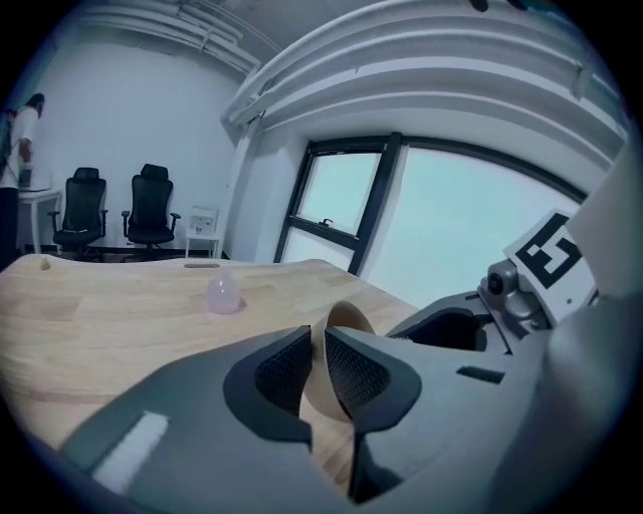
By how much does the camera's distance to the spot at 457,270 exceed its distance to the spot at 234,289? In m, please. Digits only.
0.459
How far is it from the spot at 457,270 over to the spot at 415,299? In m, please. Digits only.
0.343
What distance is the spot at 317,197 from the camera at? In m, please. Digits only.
1.460
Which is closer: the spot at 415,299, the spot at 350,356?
spot at 350,356
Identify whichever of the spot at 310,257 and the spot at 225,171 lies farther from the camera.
spot at 225,171
